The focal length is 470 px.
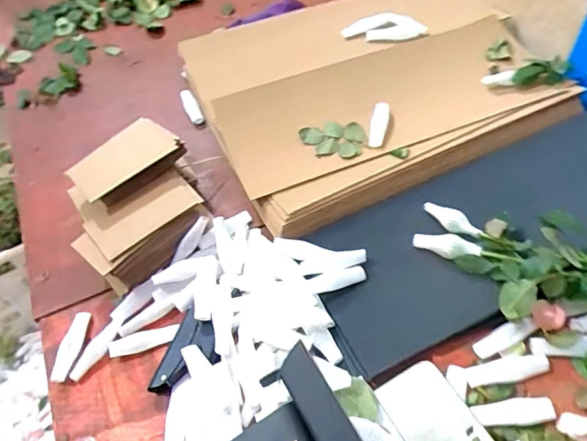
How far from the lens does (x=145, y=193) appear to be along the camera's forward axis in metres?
0.683

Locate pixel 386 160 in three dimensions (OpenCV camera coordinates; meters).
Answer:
(0.142, -0.092, 0.720)

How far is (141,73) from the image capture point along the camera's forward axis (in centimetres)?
101.0

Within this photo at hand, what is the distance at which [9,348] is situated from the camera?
1.595m

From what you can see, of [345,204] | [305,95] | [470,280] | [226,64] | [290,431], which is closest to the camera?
[290,431]

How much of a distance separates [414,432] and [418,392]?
4.4 cm

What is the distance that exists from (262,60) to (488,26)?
487 millimetres

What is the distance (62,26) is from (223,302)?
93.6 cm

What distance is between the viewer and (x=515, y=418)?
1.707ft

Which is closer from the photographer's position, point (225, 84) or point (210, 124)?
point (210, 124)

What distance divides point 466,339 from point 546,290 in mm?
115

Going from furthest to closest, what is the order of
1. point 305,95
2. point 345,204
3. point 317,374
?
point 305,95
point 345,204
point 317,374

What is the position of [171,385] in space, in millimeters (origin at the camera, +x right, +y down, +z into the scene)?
(-149, 202, 577)

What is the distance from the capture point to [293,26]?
3.354ft

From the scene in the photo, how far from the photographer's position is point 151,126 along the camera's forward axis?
28.47 inches

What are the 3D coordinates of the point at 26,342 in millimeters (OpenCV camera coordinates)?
(-904, 411, 1599)

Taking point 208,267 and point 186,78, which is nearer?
point 208,267

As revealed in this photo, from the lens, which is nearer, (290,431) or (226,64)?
(290,431)

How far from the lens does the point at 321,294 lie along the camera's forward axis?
1.985ft

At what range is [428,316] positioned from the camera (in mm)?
609

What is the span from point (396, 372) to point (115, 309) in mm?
381

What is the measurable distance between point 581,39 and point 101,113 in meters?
0.932

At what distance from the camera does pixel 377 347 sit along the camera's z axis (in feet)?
1.949
